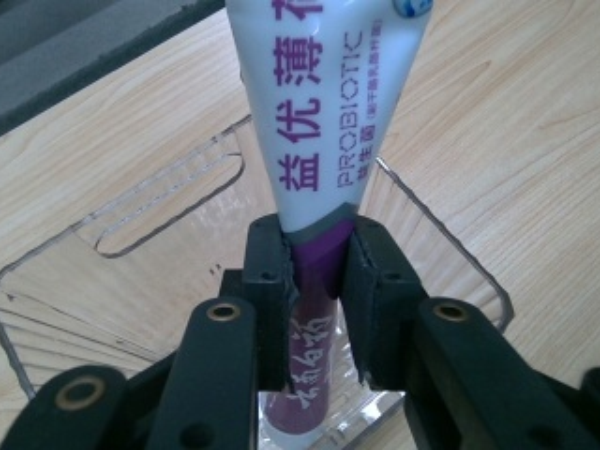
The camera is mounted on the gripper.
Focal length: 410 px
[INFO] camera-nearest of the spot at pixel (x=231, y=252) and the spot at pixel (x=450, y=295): The spot at pixel (x=450, y=295).
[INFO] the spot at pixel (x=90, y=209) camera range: 0.243 metres.
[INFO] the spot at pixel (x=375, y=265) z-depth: 0.082 metres.
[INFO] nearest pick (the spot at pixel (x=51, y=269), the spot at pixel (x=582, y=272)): The spot at pixel (x=51, y=269).
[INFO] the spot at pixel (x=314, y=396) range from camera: 0.114 metres.
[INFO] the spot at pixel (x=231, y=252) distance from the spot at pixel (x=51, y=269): 0.073 metres.
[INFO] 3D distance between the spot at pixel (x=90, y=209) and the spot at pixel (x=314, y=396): 0.195 metres.
